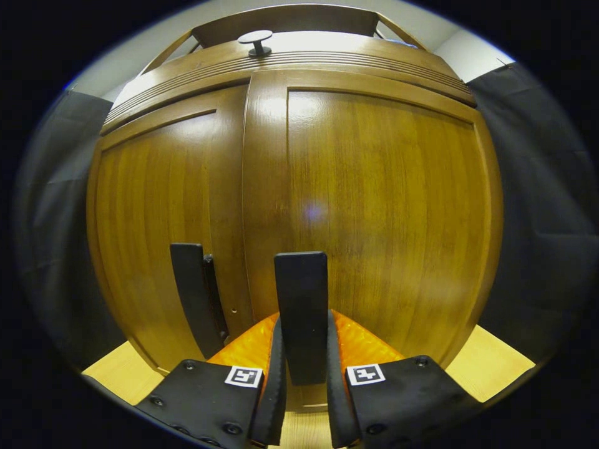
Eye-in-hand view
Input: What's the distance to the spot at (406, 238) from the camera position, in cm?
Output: 16.6 cm
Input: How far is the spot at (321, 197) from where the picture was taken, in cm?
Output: 16.6 cm
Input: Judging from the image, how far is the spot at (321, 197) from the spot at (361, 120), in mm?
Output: 95 mm
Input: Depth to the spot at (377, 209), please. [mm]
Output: 165 mm
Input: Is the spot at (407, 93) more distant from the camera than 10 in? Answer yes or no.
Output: no
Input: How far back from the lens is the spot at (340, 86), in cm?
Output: 15.1 cm
